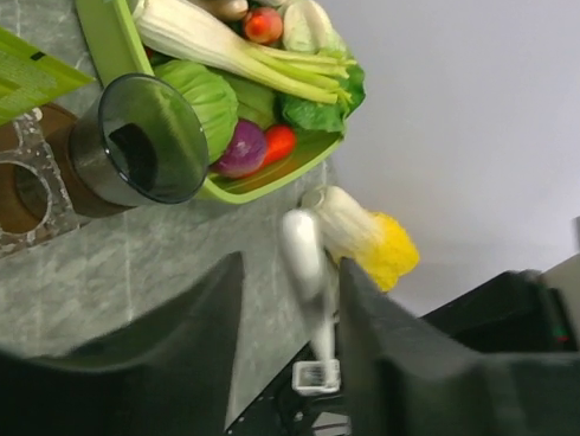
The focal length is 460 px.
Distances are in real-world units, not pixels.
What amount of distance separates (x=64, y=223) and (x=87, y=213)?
0.050 m

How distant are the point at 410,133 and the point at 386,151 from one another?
0.051 m

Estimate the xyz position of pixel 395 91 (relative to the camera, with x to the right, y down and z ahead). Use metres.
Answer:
(0.175, -0.208, 0.753)

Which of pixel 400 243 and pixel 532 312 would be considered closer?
pixel 532 312

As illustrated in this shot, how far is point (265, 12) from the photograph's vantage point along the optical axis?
48.3 cm

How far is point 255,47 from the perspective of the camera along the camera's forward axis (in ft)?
1.581

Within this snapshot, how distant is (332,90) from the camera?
1.894ft

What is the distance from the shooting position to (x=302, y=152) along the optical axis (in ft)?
2.021

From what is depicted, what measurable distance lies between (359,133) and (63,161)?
59.1 centimetres

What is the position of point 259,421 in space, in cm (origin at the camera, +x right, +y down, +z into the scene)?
(-3.3, 22.2, 51.0)

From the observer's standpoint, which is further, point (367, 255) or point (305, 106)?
point (367, 255)

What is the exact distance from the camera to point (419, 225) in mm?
794

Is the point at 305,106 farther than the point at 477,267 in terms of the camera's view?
No

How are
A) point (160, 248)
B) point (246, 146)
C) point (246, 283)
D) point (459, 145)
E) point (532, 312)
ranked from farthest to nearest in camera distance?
point (459, 145) > point (246, 283) > point (246, 146) > point (160, 248) > point (532, 312)

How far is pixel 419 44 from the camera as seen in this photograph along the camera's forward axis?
0.716 metres

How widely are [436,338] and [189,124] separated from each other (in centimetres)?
26.8

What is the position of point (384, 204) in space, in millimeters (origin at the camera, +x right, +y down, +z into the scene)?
(166, -24, 813)

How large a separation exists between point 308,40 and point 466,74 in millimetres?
274

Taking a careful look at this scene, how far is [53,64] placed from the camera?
0.190 meters

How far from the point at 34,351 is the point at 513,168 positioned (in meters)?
0.659

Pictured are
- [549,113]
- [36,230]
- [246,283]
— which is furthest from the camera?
[549,113]

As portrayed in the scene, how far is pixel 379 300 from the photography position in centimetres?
10.3

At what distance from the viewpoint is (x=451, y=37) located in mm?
691
